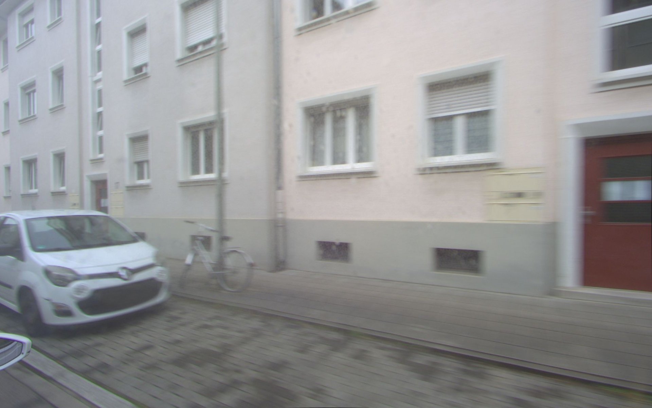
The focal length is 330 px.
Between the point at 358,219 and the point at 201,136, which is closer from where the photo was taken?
the point at 358,219

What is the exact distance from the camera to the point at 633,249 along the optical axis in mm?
4686

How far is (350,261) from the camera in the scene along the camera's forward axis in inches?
267

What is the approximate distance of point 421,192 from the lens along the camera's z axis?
5922mm

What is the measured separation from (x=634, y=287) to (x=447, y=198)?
109 inches

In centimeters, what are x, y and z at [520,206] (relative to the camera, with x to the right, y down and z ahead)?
(296, -5, 510)

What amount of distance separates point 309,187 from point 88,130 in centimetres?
962

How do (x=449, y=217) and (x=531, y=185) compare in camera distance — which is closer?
(x=531, y=185)

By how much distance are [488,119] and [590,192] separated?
1.81m

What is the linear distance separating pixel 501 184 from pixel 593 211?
1.29m

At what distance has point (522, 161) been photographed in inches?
201

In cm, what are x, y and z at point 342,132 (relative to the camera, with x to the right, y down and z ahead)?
(35, -164, 730)

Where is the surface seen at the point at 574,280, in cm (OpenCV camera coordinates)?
(361, 98, 486)

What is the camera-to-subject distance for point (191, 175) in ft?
29.8

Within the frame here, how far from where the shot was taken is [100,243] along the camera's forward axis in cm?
498

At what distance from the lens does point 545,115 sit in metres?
4.93

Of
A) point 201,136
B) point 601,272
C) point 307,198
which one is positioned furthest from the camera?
point 201,136

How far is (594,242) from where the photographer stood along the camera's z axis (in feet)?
16.1

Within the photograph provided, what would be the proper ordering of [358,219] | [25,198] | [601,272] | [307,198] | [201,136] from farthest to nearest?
[25,198]
[201,136]
[307,198]
[358,219]
[601,272]

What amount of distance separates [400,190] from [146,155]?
7.92m

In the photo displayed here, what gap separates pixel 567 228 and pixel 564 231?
5 centimetres

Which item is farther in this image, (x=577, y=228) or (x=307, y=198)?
(x=307, y=198)

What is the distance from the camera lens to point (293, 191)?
292 inches
